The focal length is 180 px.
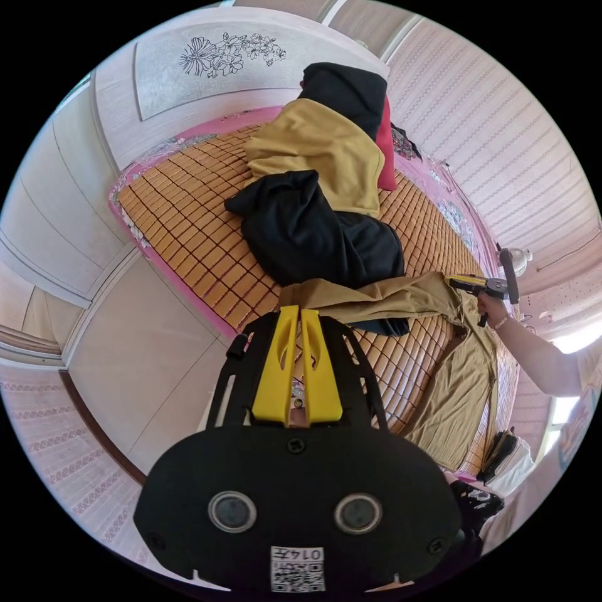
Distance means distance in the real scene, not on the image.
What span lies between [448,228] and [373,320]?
25.54 inches

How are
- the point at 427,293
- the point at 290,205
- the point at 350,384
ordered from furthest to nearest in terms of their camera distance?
the point at 427,293 > the point at 290,205 > the point at 350,384

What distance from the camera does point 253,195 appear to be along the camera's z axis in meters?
0.235

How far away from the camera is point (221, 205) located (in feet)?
0.903

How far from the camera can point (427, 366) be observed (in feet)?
1.045

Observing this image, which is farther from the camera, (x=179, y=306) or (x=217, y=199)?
(x=179, y=306)

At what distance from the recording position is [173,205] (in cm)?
24.9

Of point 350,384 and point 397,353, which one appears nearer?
point 350,384

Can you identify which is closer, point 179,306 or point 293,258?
point 293,258

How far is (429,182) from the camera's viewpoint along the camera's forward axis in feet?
2.113

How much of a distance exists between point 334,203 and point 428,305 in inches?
11.25

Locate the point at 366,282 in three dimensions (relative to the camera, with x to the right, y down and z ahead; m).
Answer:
(0.110, -0.043, 0.290)

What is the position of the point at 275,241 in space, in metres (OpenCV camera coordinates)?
(-0.040, -0.099, 0.250)

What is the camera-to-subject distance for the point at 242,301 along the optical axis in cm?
25.0

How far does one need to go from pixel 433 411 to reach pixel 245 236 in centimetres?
52.2

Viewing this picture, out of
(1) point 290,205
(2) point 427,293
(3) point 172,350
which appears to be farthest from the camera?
(3) point 172,350

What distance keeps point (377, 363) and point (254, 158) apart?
470 mm

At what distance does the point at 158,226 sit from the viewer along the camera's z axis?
23.6cm

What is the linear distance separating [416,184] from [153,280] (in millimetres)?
1275

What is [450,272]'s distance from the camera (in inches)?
17.42

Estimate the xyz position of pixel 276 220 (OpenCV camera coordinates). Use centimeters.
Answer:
(-3.8, -12.7, 23.8)

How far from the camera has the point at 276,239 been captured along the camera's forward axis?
0.250 meters
